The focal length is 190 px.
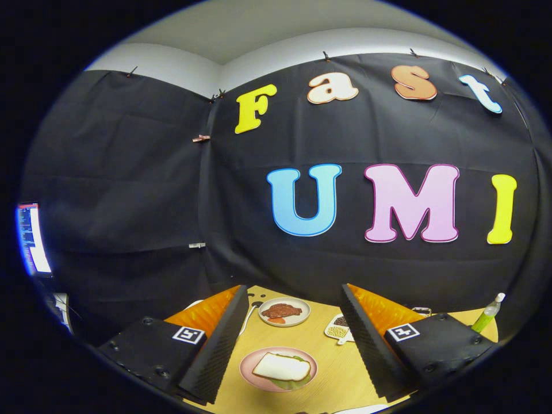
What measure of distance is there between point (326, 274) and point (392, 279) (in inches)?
10.25

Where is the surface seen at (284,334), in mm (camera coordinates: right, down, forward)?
(13, 465, 467)

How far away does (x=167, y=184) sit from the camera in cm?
89.5

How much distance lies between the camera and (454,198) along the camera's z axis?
39.8cm

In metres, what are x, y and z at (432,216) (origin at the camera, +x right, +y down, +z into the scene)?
(0.495, 0.029, 0.447)

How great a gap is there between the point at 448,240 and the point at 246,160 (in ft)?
3.10

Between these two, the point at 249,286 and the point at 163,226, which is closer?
the point at 163,226

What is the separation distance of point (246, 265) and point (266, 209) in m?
0.37

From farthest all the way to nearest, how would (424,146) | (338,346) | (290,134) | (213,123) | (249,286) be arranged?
(213,123) → (249,286) → (290,134) → (424,146) → (338,346)

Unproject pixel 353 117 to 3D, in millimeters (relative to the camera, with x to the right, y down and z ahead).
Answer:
(281, -398, 596)

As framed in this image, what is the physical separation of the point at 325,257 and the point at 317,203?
24.0cm

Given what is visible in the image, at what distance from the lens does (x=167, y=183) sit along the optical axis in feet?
2.94

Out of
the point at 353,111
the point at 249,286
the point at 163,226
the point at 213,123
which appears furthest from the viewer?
the point at 213,123

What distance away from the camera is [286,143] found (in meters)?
0.77

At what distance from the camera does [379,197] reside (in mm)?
555

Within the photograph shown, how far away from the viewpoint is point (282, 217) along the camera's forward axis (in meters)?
0.78

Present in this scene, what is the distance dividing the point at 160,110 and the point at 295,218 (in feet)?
3.52

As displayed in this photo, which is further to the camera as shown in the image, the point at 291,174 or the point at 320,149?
the point at 291,174

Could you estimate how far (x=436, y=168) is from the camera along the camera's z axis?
434 mm

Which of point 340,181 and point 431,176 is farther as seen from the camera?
point 340,181

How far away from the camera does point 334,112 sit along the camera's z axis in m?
0.64

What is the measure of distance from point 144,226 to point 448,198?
1.25 meters

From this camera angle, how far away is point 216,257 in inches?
40.07
